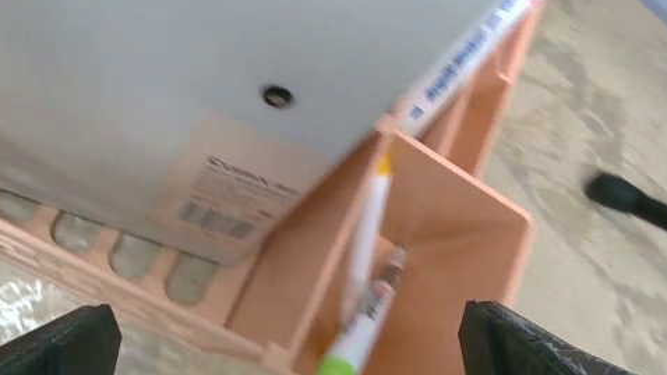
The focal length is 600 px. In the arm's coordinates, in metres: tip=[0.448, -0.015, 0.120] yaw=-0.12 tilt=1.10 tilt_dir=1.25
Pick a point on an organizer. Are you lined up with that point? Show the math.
Organizer: pixel (261, 319)
Where the gripper would land if lowered vertically: (202, 331)
Offset right in the picture ≈ 0.010 m
Offset up in the picture ≈ 0.002 m
Picture right, in the arm's axes = (cos(yaw), sin(yaw)) = (cos(-0.12), sin(-0.12)) = (0.993, -0.120)
Picture up, in the arm's axes = (-sin(yaw), cos(yaw)) = (0.120, 0.993)
Move = offset right × picture right + offset up × picture up = 0.010 × (0.993, -0.120) + 0.002 × (0.120, 0.993) = (0.010, 0.001) m
Target = tip + move = (0.448, -0.015) + (0.010, 0.001) = (0.458, -0.014) m
Distance to move = √(0.010² + 0.001²) = 0.010 m
Lined up (within 0.02 m)? 0.010 < 0.02, so yes
